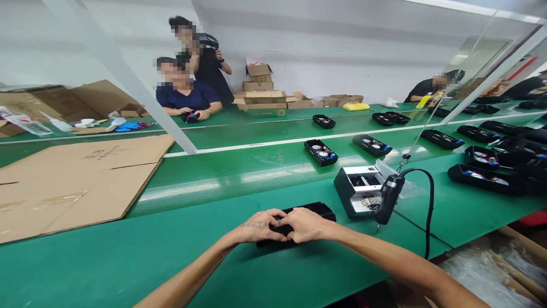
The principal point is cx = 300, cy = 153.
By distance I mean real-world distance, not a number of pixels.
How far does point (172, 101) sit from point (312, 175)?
1.542 metres

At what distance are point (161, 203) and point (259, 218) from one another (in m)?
0.456

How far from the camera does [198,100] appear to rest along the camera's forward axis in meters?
1.270

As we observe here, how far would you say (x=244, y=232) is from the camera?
0.302 metres

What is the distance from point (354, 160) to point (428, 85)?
2179mm

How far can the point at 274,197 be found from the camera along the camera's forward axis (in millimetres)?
527

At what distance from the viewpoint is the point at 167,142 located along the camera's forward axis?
4.005 ft

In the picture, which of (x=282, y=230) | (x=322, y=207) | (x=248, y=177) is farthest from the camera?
(x=248, y=177)

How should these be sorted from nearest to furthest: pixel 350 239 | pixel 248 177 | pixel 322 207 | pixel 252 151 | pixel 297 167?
pixel 350 239 < pixel 322 207 < pixel 248 177 < pixel 297 167 < pixel 252 151

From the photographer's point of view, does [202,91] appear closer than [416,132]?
No

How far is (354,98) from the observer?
3.029m

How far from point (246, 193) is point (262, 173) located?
138 mm

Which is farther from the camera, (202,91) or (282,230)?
(202,91)

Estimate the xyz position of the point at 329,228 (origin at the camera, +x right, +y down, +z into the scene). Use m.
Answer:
(0.066, 0.225, 0.304)

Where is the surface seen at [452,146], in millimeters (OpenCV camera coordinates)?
(1008, -62, 889)

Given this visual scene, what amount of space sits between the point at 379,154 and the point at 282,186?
597 mm

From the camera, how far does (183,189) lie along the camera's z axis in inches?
21.87

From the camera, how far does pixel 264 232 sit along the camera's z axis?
319mm

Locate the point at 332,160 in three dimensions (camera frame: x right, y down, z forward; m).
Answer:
(0.163, 0.047, 0.684)

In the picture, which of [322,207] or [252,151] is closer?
[322,207]

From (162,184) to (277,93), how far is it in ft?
4.159

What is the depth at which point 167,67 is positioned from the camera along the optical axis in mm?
1041

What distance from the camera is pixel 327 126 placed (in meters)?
1.055
